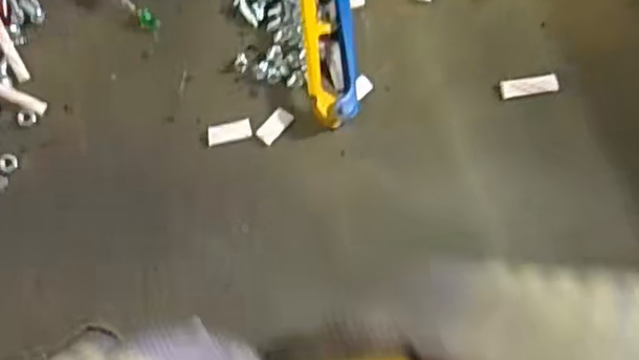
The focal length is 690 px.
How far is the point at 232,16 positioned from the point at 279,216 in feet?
0.29

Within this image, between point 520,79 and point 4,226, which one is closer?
point 4,226

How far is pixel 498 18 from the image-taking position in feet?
0.99

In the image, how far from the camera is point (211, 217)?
264mm

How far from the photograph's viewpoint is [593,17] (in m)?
0.31

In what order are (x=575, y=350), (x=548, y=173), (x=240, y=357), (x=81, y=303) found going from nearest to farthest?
(x=575, y=350), (x=240, y=357), (x=81, y=303), (x=548, y=173)

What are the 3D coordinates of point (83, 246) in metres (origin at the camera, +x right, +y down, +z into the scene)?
(-0.090, 0.025, 0.253)

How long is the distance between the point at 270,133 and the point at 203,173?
0.102 ft

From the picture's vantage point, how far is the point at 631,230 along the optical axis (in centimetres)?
28.2

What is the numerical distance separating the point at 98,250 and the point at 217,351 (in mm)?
92

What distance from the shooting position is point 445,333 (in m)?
0.18

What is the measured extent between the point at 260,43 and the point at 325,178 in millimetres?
64

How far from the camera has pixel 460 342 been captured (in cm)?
17.5

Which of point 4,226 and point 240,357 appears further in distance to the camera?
point 4,226

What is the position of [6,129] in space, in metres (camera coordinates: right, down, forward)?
(-0.124, -0.020, 0.260)

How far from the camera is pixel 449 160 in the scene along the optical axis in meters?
0.28

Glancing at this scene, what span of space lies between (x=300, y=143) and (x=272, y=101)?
0.02m

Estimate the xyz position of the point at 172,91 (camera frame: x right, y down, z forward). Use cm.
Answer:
(-6.0, -3.6, 27.6)

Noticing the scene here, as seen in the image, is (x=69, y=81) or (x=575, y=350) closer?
(x=575, y=350)

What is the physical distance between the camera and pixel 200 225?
26.3cm

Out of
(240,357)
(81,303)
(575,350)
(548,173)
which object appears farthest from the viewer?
(548,173)

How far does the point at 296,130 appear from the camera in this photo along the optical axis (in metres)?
0.28

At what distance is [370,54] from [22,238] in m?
0.16
